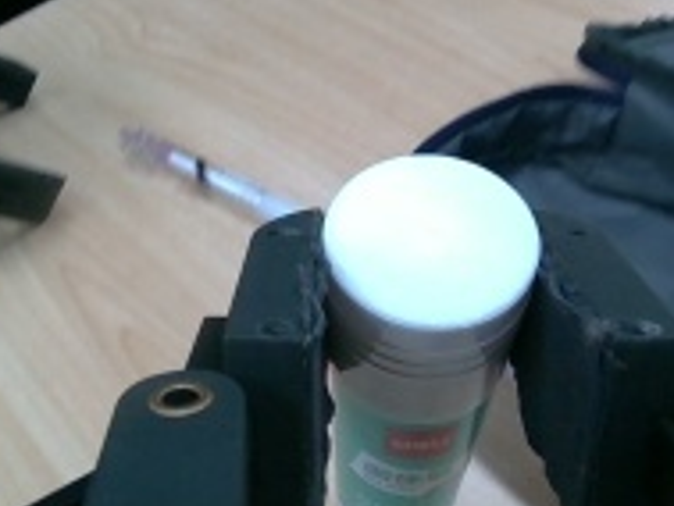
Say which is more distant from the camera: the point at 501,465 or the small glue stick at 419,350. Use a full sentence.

Comparing the small glue stick at 419,350 and the point at 501,465, the more distant object is the point at 501,465.

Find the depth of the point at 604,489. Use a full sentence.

The z-distance from the camera to the point at 604,489 is 7.8 cm.

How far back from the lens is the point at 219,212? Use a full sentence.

The distance between the camera and the point at 219,212 comes out to 32.9 cm.

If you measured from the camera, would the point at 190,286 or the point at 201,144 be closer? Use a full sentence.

Comparing the point at 190,286 with the point at 201,144, the nearer to the camera is the point at 190,286.

